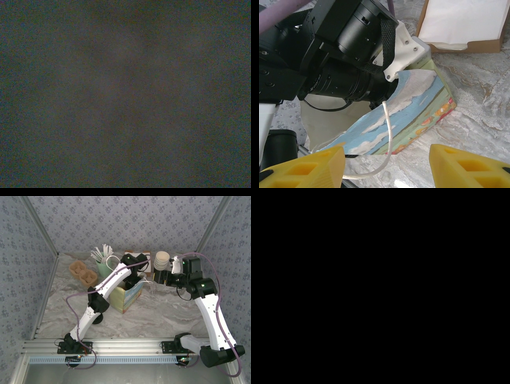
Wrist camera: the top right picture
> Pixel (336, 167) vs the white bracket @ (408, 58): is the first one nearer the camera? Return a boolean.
true
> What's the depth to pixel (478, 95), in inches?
About 14.0 in from the camera.
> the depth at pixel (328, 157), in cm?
7.5 cm or so.
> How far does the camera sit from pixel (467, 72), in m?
It's 0.386 m away.
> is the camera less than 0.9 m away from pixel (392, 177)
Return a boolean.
true
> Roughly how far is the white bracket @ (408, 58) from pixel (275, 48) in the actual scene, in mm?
Close to 156 mm.
